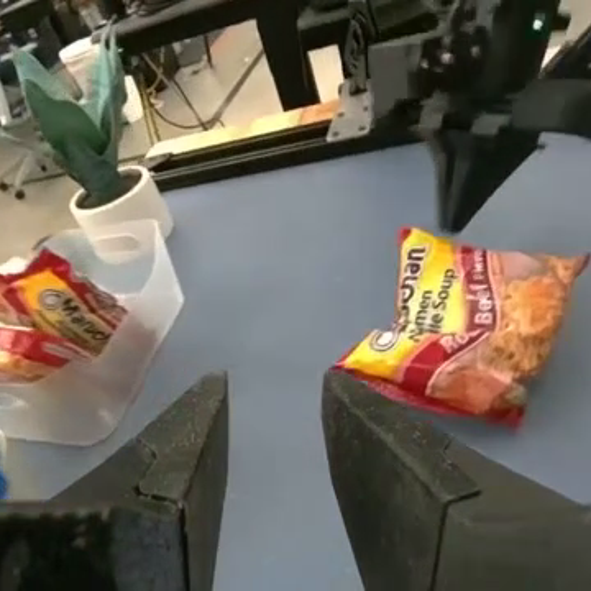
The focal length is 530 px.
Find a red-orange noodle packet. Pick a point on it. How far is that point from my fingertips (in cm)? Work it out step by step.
Where the fingertips would meet: pixel (277, 393), depth: about 11.0 cm
Red-orange noodle packet: pixel (470, 320), depth: about 30.2 cm
Forward = object depth - fingertip depth = 30.2 - 11.0 = 19.2 cm
Right of the fingertips: about 12.8 cm
Down from the fingertips: about -0.8 cm
Straight-line distance = sqrt(forward^2 + right^2 + down^2) = sqrt(19.2^2 + 12.8^2 + (-0.8)^2) = 23.1 cm
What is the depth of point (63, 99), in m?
0.53
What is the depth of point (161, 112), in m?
3.73
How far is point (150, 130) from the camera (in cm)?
340.9
